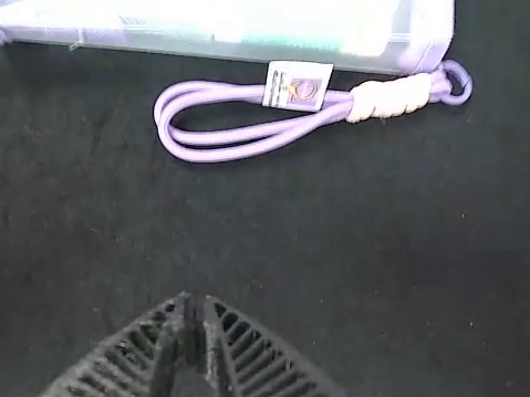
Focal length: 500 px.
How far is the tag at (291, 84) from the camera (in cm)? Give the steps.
Physical span ~ 2.9 cm
Edge pixels: (267, 82), (327, 88)
Span in the image = sqrt((327 - 267)**2 + (88 - 82)**2) = 60 px
Distance from the camera = focal length * physical span / span in the image = 500 * 2.9 / 60 = 24.2 cm
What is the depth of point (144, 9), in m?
0.241
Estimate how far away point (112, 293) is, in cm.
24.3
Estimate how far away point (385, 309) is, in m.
0.254
